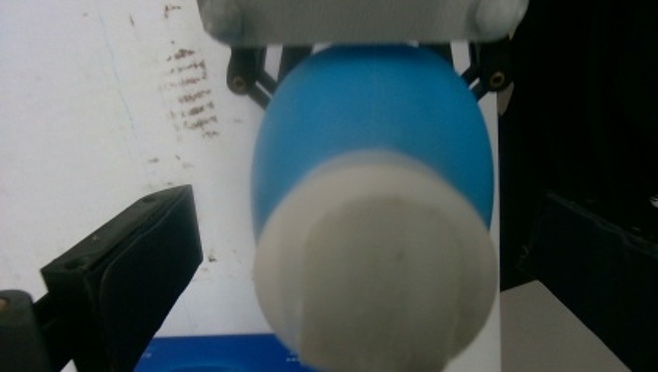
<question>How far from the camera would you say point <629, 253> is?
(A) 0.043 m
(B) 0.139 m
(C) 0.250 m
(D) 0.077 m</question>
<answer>D</answer>
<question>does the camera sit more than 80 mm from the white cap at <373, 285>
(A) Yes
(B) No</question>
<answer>B</answer>
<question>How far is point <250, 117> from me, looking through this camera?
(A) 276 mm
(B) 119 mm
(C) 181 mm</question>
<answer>A</answer>
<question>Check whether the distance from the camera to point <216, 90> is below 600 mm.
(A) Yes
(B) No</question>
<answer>A</answer>
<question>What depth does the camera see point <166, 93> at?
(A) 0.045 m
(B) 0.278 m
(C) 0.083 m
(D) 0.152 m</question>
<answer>B</answer>
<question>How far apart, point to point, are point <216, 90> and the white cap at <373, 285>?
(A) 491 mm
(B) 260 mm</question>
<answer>B</answer>
